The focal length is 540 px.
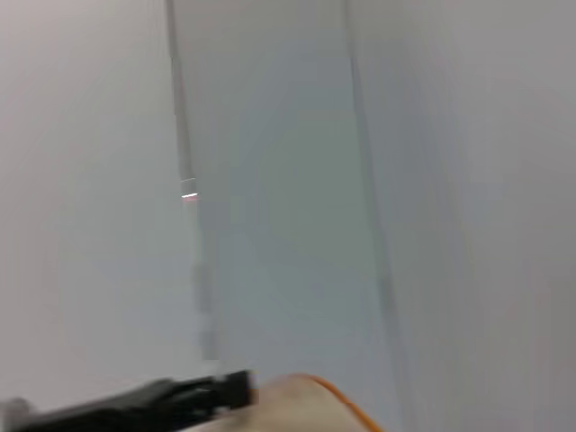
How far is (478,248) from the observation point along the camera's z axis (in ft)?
1.97

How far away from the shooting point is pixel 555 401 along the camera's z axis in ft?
1.77

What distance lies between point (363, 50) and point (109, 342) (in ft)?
1.65

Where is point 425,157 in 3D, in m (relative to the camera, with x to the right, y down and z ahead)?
(0.156, -0.071, 0.649)

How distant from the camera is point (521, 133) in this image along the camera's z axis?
0.56 meters

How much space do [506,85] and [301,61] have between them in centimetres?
28.2

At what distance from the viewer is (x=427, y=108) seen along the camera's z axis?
64.0 cm

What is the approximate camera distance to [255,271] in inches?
28.40

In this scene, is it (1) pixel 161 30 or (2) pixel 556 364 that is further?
(1) pixel 161 30

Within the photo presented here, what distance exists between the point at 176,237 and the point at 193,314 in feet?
0.35

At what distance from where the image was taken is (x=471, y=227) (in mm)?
611

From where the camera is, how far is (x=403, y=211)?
0.67m

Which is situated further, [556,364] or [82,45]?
[82,45]

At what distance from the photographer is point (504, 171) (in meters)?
0.57

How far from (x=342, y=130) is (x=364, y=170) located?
0.202 ft

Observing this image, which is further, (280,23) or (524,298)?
(280,23)

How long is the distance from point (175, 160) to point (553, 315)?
49.6 centimetres

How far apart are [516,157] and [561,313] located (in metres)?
0.16

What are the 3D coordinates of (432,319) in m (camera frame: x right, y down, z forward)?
(0.161, 0.120, 0.637)

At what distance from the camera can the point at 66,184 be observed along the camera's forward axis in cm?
73.4

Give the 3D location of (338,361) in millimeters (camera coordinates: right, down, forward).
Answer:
(56, 182, 689)
